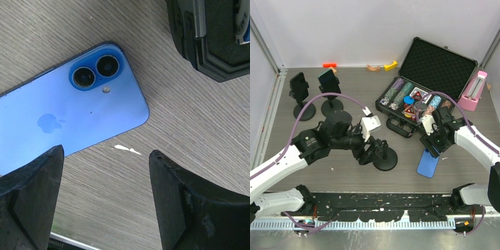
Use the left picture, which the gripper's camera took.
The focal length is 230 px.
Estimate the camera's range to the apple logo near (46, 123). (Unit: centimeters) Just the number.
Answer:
17.3
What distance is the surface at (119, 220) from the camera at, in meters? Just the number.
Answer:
0.271
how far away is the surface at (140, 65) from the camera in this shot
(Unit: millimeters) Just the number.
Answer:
163
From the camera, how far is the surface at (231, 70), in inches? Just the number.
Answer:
4.5
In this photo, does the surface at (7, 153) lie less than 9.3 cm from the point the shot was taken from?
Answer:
No
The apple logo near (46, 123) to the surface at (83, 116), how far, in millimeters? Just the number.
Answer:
29
